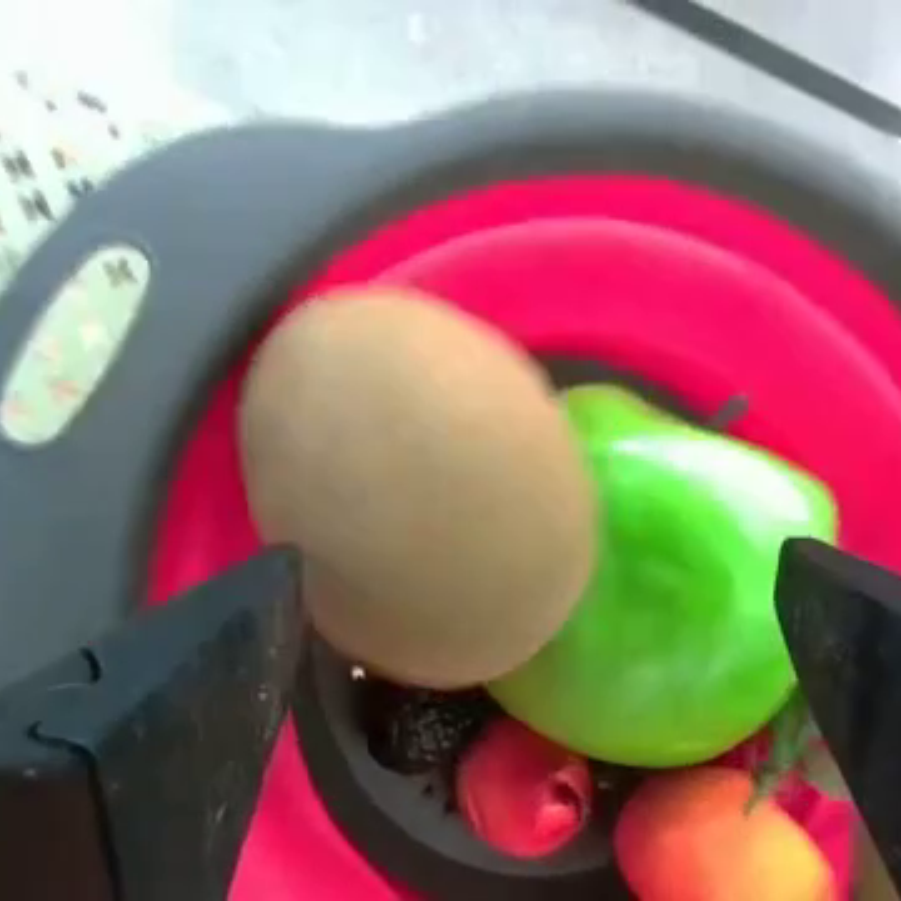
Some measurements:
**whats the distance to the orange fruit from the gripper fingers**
7.9 cm

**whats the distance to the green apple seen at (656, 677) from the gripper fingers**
4.7 cm

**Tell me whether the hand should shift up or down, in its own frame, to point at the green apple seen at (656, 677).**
down

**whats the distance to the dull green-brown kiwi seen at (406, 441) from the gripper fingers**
3.1 cm

